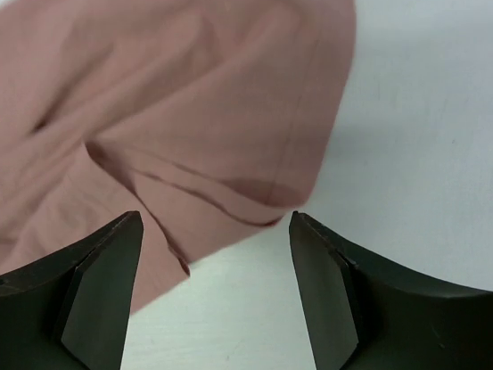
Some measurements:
If I wanted my jaws lined up with the cloth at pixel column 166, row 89, how far would I slide sideways? Answer: 1.2 in to the left.
What forward distance along the approach axis separates the fingertips from the cloth? Answer: 4.2 in.
